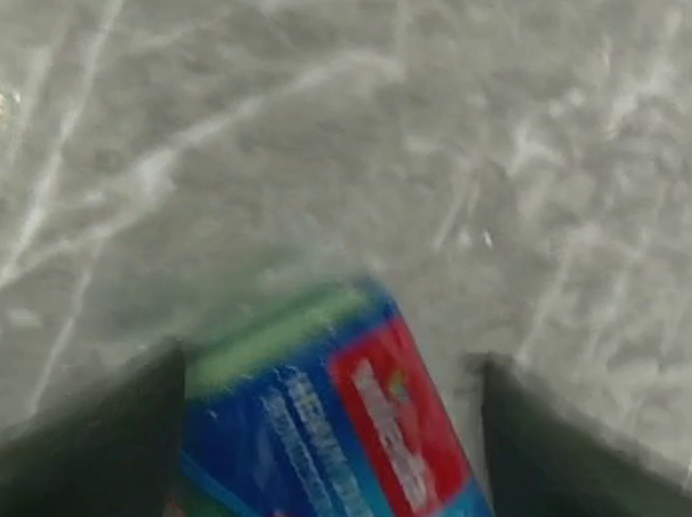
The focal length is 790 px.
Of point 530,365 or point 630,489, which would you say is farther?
point 530,365

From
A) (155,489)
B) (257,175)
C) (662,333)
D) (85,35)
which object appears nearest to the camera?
(155,489)

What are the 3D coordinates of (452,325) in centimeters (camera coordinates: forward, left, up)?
(28.2, -3.8, -2.4)

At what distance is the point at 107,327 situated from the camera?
23.5 centimetres

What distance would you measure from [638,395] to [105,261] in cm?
21.7

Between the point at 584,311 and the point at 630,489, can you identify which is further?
the point at 584,311

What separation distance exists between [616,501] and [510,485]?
0.105 feet

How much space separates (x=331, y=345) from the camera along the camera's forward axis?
19.3 centimetres

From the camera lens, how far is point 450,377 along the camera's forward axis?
28.3cm

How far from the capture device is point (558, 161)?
0.972 ft

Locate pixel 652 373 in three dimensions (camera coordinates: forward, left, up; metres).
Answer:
(0.321, -0.127, -0.048)

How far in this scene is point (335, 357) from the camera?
0.193 meters

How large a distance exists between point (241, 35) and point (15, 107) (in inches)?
2.78

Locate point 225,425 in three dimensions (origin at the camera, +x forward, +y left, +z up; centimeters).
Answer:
(18.5, 2.8, -3.9)

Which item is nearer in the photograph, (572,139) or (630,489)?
(630,489)

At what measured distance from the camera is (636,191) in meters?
0.312

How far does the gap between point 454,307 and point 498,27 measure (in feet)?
0.335

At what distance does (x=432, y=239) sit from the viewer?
0.908ft

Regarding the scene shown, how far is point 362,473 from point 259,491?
2.6 cm

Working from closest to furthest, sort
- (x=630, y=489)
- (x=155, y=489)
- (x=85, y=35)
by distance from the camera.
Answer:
1. (x=630, y=489)
2. (x=155, y=489)
3. (x=85, y=35)

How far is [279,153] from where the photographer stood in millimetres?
253

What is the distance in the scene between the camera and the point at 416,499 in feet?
0.660

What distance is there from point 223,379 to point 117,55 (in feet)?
0.350
